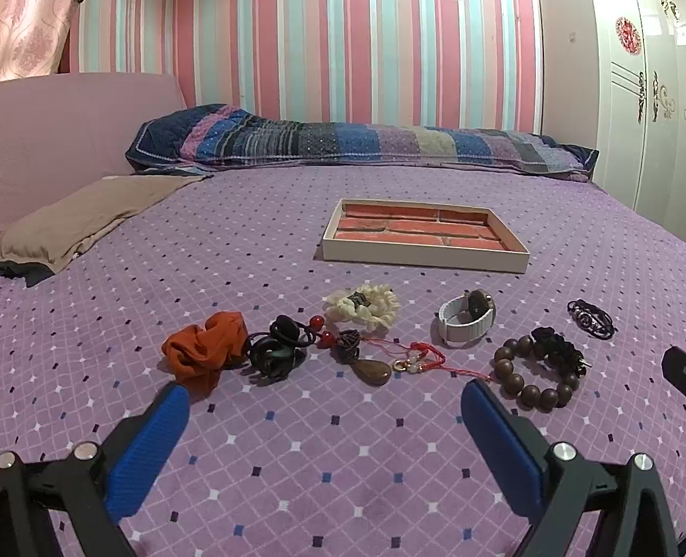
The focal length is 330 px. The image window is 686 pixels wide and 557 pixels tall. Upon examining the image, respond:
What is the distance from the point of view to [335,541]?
0.17m

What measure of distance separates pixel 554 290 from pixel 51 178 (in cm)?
138.4

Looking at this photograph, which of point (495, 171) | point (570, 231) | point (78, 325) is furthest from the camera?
point (495, 171)

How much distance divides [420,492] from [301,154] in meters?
1.24

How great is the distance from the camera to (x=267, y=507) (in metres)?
0.18

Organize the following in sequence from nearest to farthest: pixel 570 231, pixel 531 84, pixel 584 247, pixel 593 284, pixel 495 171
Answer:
pixel 593 284
pixel 584 247
pixel 570 231
pixel 495 171
pixel 531 84

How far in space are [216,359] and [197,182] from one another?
0.96m

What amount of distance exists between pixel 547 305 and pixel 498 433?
1.261 feet

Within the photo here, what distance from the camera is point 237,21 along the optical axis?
1.44 metres

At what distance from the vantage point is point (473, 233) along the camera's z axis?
620 millimetres

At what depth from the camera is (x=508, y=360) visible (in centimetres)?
28.1

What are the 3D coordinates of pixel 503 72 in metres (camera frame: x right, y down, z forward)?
(0.989, -1.242, 1.558)

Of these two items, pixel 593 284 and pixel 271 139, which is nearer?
pixel 593 284

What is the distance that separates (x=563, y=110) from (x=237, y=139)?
176.8 cm

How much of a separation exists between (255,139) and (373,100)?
0.82m

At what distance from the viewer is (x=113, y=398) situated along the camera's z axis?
0.24 m

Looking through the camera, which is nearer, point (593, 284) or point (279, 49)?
point (593, 284)

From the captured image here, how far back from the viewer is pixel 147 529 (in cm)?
15.2

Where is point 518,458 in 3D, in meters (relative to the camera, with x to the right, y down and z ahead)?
(0.046, 0.046, 0.068)

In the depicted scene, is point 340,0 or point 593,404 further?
point 340,0

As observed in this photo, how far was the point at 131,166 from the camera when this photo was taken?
1.18 m

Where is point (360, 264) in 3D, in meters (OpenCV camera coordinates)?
(0.026, -0.021, 0.494)

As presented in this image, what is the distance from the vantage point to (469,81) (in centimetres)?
161.2
